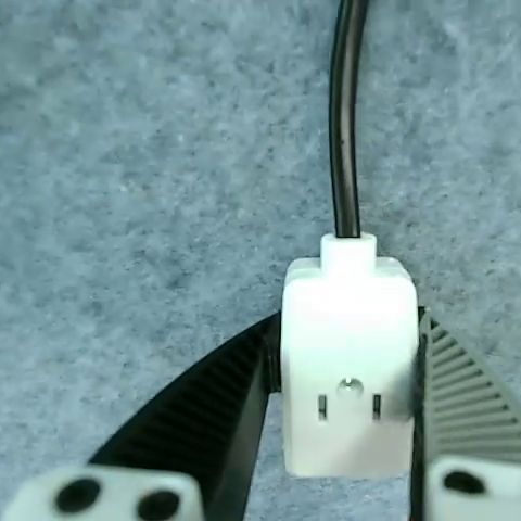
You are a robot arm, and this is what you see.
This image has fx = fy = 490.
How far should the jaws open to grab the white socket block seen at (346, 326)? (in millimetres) 30 mm
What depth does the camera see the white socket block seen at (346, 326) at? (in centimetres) 10.9 cm
